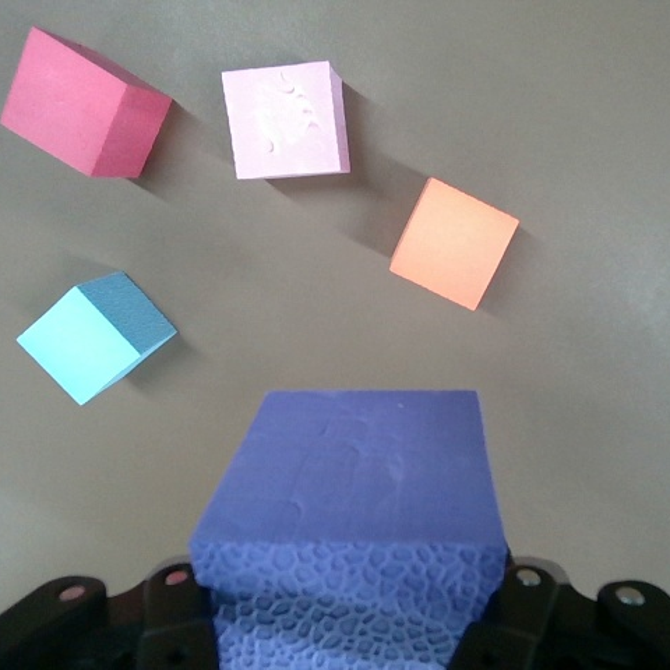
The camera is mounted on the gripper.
### With the origin at the orange cube at [455, 237] and x increasing to the right in the image, is the light blue block at [105, 327]'s x coordinate negative or positive?
Negative.

### If the photo were flipped horizontally, which side would the pink cube at [77, 105] be on, left or right?
Right.

### After exchanging the positions of the pink cube at [77, 105] and the purple block at [349, 545], would the camera see the purple block at [349, 545] as the nearer of the two?
No.

### Looking from the camera, where would a wedge on the orange cube at [455, 237] stop it from drifting sideways into the pink cube at [77, 105], left or right?
Left.

### If you extend the line from the light blue block at [105, 327] through the purple block at [349, 545] beyond the purple block at [349, 545], does it keep heading right or left horizontally?
Right.

